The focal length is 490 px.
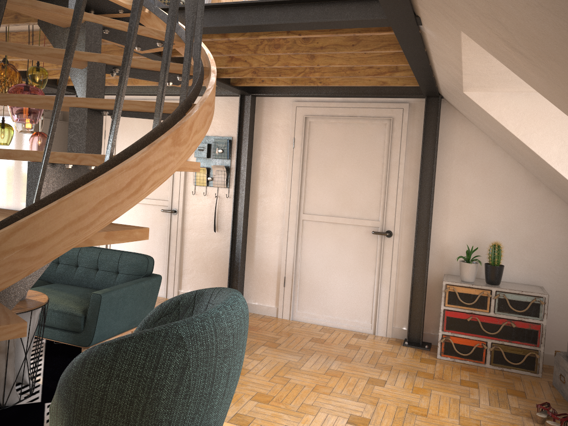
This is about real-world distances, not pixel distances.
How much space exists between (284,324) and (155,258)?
71.0 inches

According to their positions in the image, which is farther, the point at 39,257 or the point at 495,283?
the point at 495,283

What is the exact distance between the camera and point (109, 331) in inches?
148

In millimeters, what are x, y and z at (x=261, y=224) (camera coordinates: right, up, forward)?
(-244, -356, 5335)

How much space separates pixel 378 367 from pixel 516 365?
1.17 metres

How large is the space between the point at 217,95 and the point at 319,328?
8.90 ft

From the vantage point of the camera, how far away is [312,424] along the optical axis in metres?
3.06

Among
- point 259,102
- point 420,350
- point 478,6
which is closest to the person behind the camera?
point 478,6

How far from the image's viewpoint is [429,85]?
13.3 feet

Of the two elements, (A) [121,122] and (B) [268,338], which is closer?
(B) [268,338]

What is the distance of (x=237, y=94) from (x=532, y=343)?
11.9 ft

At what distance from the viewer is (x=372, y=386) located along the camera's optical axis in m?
3.68

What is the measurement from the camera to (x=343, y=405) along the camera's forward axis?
333 centimetres

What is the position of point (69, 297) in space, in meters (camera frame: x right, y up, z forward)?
(-1.68, -0.83, 3.85)

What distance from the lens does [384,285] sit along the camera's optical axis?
4.85 metres

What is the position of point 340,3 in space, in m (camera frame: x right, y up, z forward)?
(0.30, 1.01, 2.64)

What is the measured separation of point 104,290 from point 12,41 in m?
2.03

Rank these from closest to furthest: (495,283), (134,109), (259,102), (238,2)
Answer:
(134,109)
(238,2)
(495,283)
(259,102)

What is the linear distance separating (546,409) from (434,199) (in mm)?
2024

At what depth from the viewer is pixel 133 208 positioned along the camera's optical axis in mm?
5900

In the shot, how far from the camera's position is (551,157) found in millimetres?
3239

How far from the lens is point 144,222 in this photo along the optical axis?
585 cm

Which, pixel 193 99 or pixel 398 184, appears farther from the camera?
pixel 398 184
